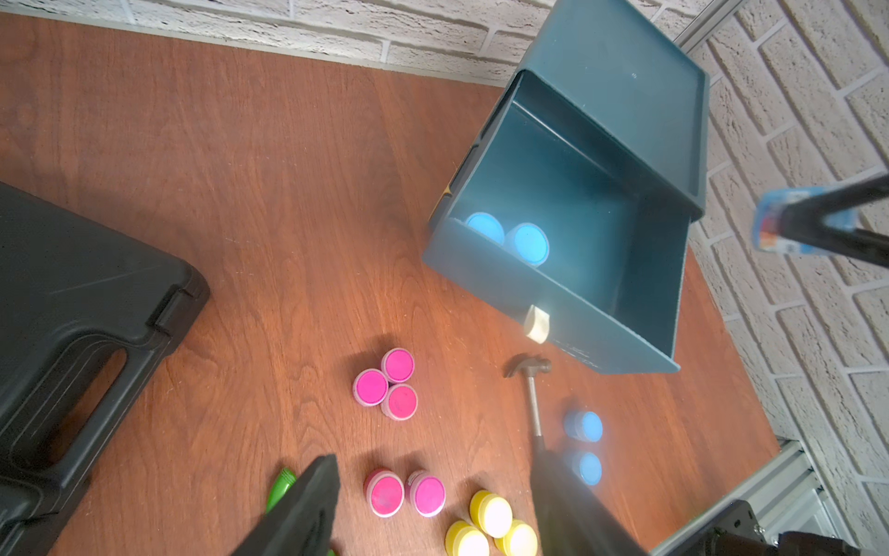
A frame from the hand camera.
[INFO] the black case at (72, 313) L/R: Left.
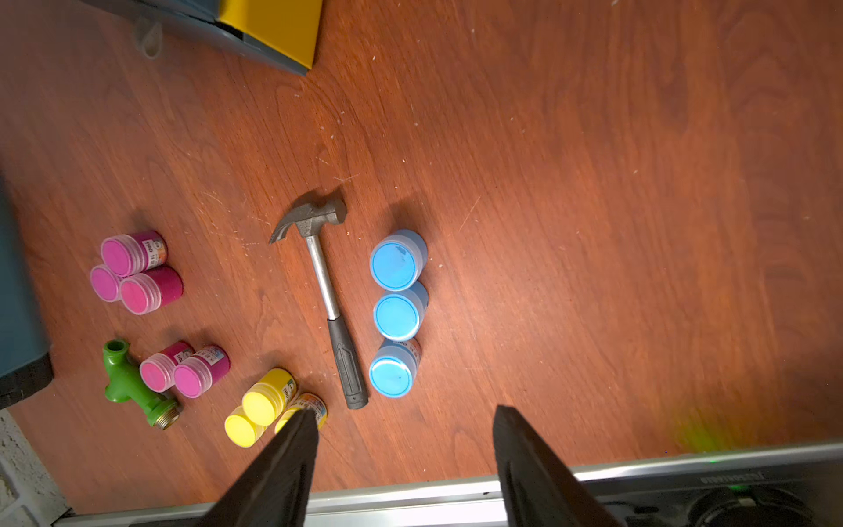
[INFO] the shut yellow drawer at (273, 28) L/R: Left.
